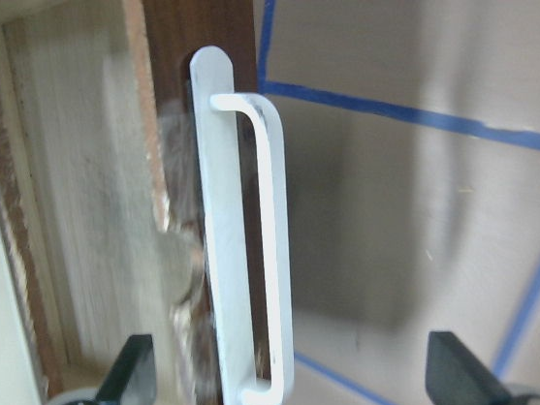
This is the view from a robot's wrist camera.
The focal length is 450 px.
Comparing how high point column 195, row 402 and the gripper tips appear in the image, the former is lower.
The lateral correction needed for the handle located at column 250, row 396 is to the left.
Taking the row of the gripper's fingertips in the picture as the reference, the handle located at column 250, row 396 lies below it.
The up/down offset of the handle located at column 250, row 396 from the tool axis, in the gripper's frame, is 0.064 metres down.
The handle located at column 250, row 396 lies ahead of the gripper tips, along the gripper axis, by 0.067 metres.
